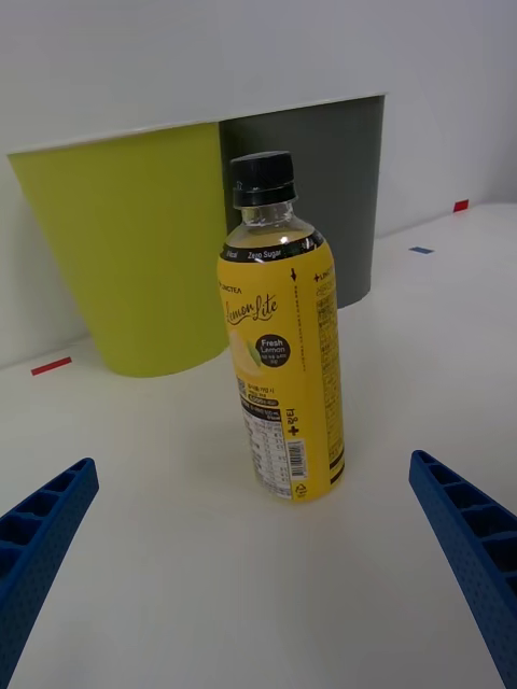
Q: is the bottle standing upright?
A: yes, the bottle is standing upright.
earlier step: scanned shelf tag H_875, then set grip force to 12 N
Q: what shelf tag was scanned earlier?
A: H_875
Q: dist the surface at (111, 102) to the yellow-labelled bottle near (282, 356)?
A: 16.8 inches
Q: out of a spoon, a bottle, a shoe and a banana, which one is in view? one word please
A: bottle
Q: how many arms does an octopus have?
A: an octopus has eight arms.
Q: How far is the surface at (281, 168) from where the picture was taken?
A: 7.6 inches
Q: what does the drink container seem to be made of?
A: it looks like it's made of clear plastic with a printed wrap around it.
